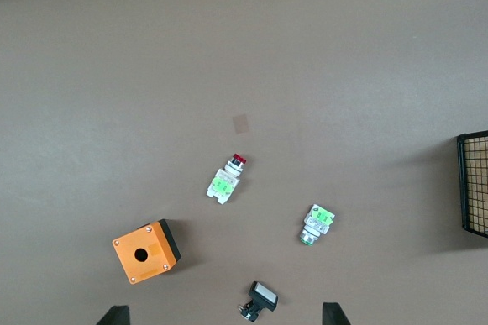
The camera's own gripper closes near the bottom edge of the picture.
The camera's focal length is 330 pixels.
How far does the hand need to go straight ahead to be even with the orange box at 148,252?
Around 33.6 cm to go.
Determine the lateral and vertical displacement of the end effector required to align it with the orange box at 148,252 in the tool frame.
Move the gripper 14.6 cm left and 6.7 cm down.
